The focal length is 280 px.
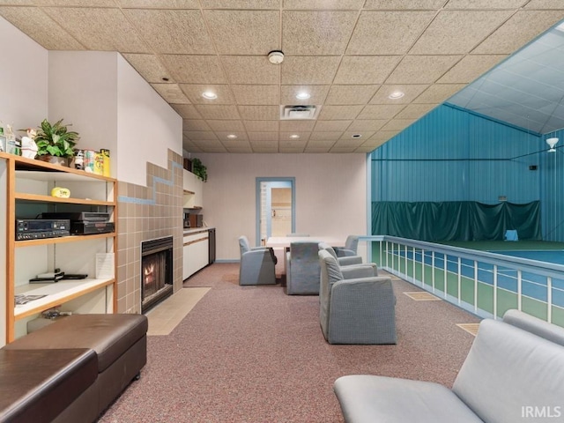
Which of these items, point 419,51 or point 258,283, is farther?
point 258,283

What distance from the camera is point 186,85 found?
11.3 feet

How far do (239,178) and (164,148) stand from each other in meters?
3.32

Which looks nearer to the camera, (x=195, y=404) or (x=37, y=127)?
(x=195, y=404)

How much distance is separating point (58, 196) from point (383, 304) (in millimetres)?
2911

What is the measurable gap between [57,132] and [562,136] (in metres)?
16.3

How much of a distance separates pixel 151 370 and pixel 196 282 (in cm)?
293

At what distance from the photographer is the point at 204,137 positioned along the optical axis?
5684mm

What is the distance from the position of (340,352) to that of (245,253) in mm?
2617

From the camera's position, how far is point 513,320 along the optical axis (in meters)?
1.31

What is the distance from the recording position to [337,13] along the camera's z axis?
222 centimetres

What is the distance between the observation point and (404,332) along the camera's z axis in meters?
2.78

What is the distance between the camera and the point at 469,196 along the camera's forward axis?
1224cm

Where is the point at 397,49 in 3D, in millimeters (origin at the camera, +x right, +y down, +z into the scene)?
(1125, -1581, 2709)

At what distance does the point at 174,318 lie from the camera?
3225mm

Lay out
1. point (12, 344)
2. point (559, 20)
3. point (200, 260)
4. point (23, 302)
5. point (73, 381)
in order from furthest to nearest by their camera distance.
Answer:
1. point (200, 260)
2. point (559, 20)
3. point (23, 302)
4. point (12, 344)
5. point (73, 381)

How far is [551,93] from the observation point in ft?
29.4

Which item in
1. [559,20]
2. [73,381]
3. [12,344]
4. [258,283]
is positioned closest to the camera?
[73,381]

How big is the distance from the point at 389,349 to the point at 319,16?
9.46 ft

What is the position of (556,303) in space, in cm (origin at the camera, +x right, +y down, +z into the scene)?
(370, 124, 374)

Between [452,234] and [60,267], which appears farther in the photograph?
[452,234]

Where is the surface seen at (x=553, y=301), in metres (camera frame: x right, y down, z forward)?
(3.71, 1.23, 3.79)

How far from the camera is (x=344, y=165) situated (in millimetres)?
7227
